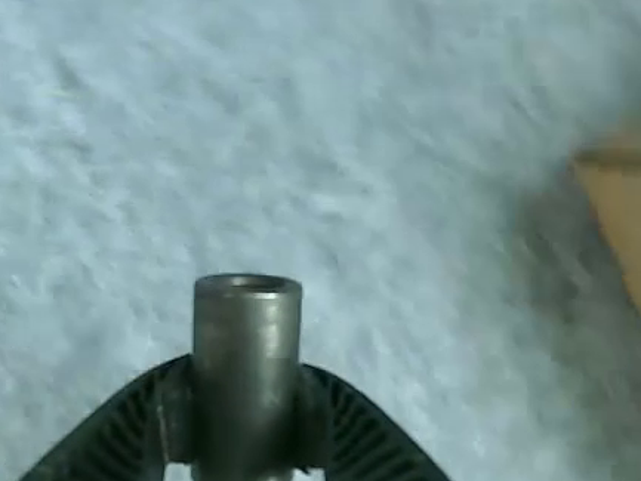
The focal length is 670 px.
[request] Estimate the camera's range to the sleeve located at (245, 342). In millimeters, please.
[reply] approx. 104 mm
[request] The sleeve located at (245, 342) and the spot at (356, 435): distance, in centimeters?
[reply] approx. 2.2 cm
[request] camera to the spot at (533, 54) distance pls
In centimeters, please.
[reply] approx. 16.3 cm
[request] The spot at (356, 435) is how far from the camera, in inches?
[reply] approx. 4.0 in
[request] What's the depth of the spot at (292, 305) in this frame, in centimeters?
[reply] approx. 10.8 cm
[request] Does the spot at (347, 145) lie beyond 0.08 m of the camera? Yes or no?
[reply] yes
